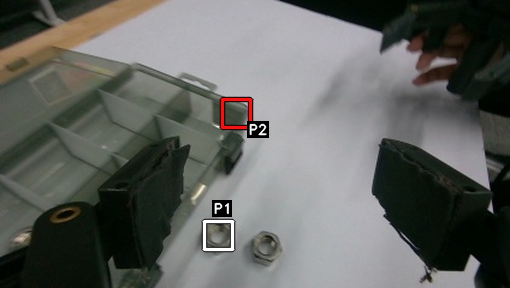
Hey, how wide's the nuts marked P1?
The width of the nuts marked P1 is 0.022 meters.
